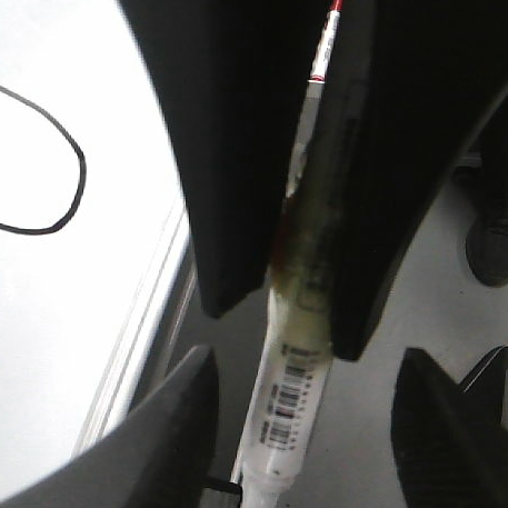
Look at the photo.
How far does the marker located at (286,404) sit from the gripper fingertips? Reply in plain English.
The Euclidean distance from the gripper fingertips to the marker located at (286,404) is 0.011 m.
